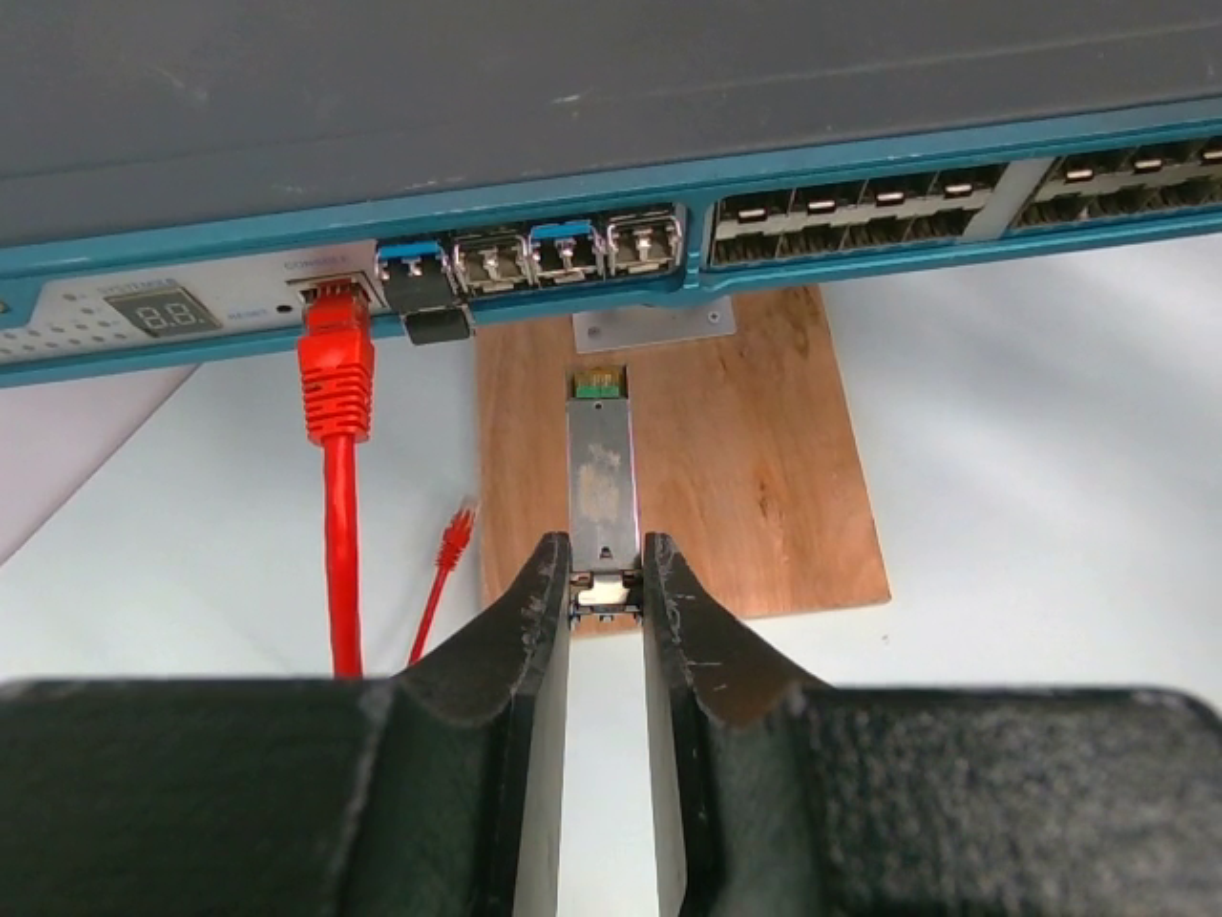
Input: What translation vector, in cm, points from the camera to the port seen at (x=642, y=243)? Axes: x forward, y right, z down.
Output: (14.2, 0.5, -4.2)
